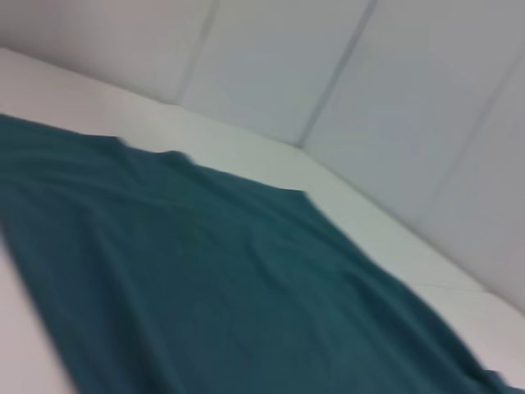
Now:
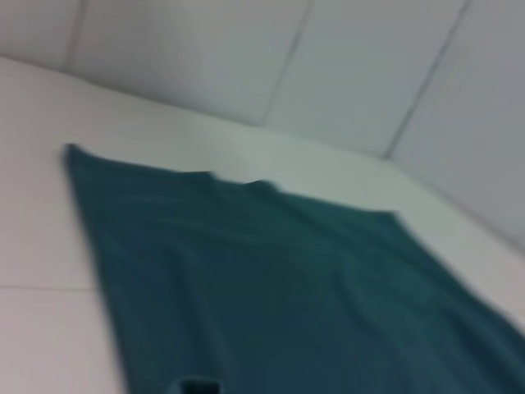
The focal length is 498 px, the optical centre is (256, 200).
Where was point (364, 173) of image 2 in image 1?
[278, 157]
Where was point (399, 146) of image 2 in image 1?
[311, 135]
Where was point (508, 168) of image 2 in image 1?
[408, 157]
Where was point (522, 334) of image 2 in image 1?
[416, 300]
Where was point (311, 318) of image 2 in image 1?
[218, 275]
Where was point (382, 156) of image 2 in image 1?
[295, 144]
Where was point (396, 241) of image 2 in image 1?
[305, 216]
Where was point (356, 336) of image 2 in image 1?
[262, 293]
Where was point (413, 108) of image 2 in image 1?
[325, 99]
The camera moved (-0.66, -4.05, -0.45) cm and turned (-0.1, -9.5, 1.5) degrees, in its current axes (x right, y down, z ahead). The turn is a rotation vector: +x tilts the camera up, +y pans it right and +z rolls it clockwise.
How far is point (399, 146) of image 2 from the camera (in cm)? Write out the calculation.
Match in image 1: (311, 135)
Lens distortion: small
With the camera's turn undone = (311, 135) rotated by (0.1, 9.5, -1.5) degrees = (395, 129)
Parallax in y = 129 - 146 = -17 px
Pixels from centre = 129 - 200 = -71 px
Depth = (focal length × move down - pixels from centre × move ahead) / parallax = (498 × (-4.05) - (-71) × (-0.45)) / (-17) = (-2016.9 - 31.95) / (-17) = -2048.85 / (-17) = 120.5 cm
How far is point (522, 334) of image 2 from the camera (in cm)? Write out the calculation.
Match in image 1: (416, 300)
Lens distortion: small
With the camera's turn undone = (416, 300) rotated by (0.1, 9.5, -1.5) degrees = (516, 301)
Parallax in y = 301 - 334 = -33 px
Pixels from centre = 301 - 200 = 101 px
Depth = (focal length × move down - pixels from centre × move ahead) / parallax = (498 × (-4.05) - 101 × (-0.45)) / (-33) = (-2016.9 - (-45.45)) / (-33) = -1971.45 / (-33) = 59.7 cm
